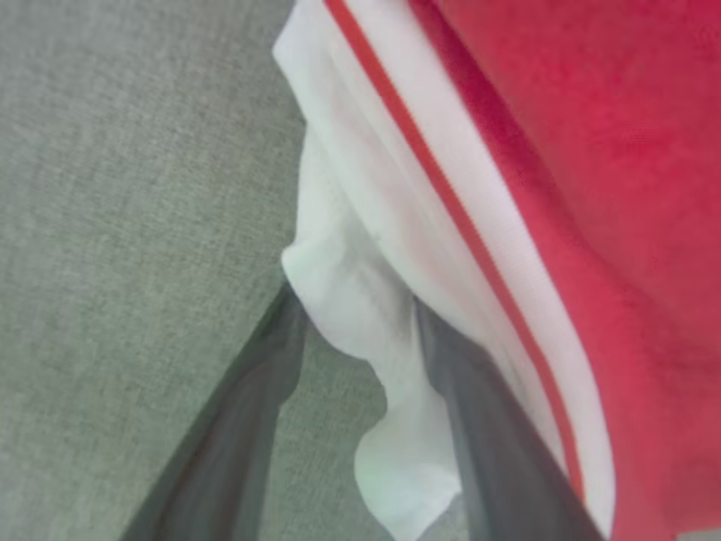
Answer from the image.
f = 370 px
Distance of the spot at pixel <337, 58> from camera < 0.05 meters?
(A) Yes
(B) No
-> (B) No
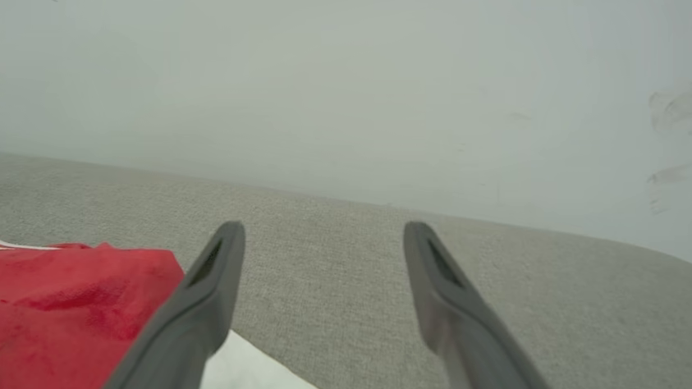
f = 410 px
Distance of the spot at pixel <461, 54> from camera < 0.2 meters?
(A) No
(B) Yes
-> (A) No
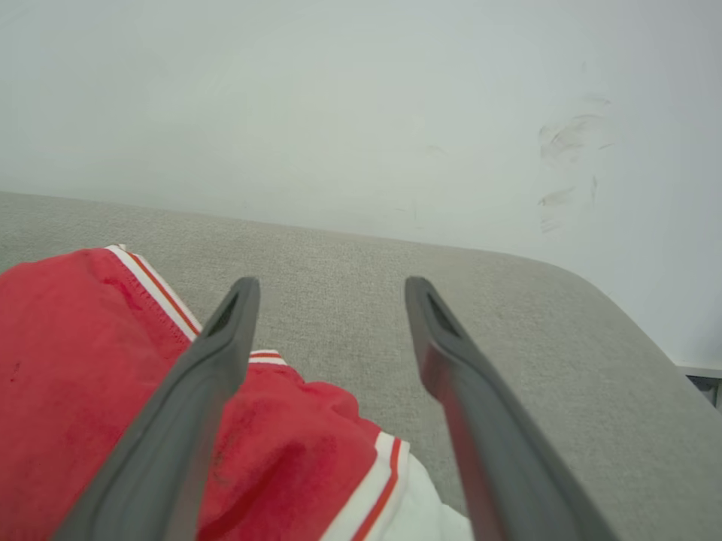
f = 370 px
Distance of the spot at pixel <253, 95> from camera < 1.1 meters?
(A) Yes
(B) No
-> (A) Yes
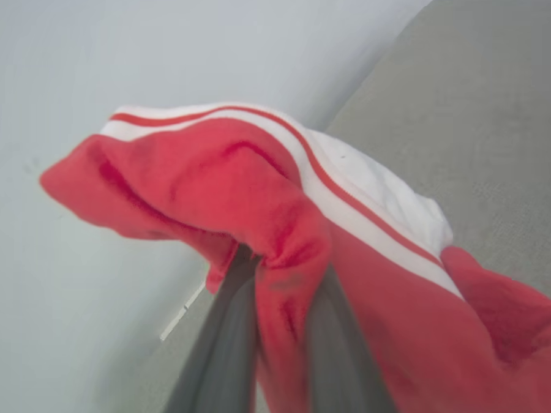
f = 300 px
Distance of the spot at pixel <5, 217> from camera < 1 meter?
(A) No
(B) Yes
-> (B) Yes
